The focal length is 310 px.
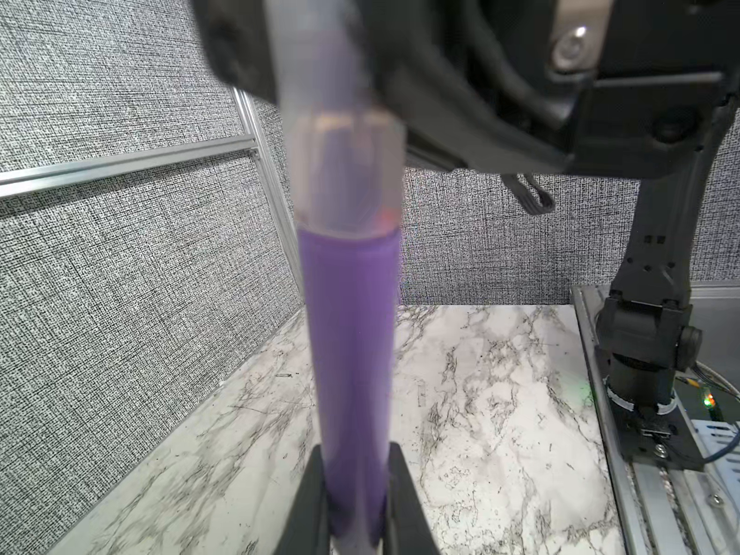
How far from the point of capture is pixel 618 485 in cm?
35.3

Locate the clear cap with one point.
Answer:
(348, 173)

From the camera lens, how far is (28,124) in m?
0.465

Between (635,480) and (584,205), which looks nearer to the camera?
(635,480)

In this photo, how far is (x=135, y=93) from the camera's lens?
0.606 metres

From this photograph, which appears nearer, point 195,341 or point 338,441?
point 338,441

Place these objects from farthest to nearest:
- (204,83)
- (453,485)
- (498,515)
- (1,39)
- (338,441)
(204,83) → (1,39) → (453,485) → (498,515) → (338,441)

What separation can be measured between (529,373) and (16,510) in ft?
2.661

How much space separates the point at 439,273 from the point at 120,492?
2.488 ft

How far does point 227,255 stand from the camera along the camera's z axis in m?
0.787

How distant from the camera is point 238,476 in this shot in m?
0.458

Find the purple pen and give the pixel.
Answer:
(349,346)

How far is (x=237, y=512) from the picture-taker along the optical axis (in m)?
0.409

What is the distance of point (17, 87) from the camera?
457 mm

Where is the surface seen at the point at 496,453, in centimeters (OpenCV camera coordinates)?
(16.5, 21.6, 41.5)

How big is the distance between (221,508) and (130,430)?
28.9cm

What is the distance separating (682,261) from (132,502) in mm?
787

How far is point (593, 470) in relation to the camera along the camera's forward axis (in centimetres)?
37.5

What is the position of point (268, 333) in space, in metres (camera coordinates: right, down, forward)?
(-0.278, 0.143, 0.829)
